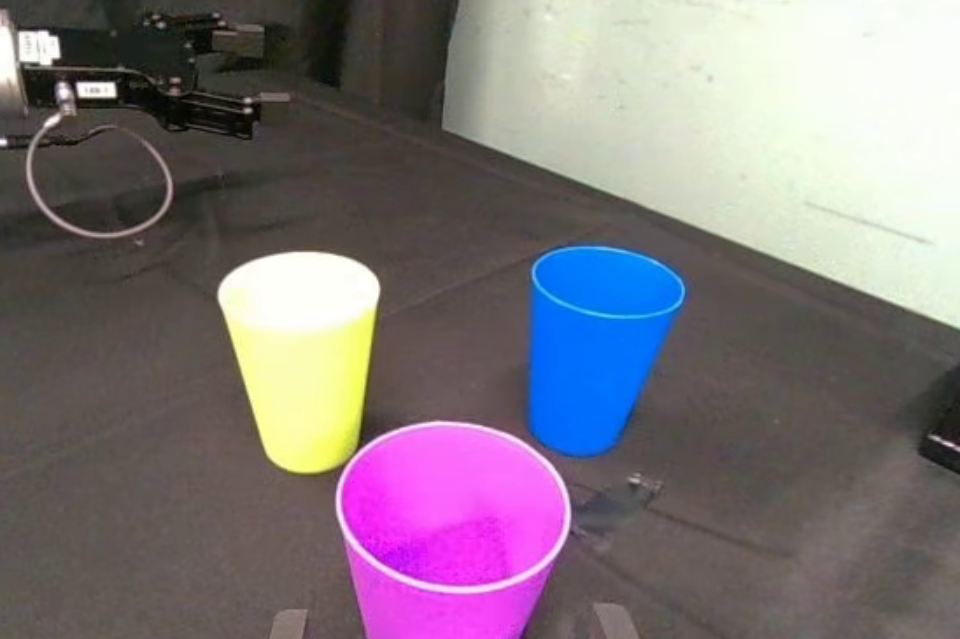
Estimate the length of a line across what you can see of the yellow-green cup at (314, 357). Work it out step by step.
Real size ≈ 5.4 cm
Edges: (244, 379), (371, 340)
Size in pixels = √((371 − 244)² + (379 − 340)²) = 133 px
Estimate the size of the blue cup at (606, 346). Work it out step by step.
Real size ≈ 9.4 cm
Edges: (604, 451), (609, 248)
Size in pixels = √((609 − 604)² + (451 − 248)²) = 203 px
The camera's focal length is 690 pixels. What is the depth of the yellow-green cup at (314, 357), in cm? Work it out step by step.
Depth = focal length × real size ÷ size in pixels = 690 × 5.4 ÷ 133 = 28.0 cm
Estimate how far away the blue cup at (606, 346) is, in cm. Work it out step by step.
Depth = focal length × real size ÷ size in pixels = 690 × 9.4 ÷ 203 = 32.0 cm
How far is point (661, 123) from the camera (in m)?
0.804
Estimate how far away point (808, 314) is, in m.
0.435
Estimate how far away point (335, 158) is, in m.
0.635
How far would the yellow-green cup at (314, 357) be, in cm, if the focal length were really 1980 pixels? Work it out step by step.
Depth = focal length × real size ÷ size in pixels = 1980 × 5.4 ÷ 133 = 80.4 cm
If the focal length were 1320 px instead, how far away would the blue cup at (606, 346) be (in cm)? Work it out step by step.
Depth = focal length × real size ÷ size in pixels = 1320 × 9.4 ÷ 203 = 61.1 cm
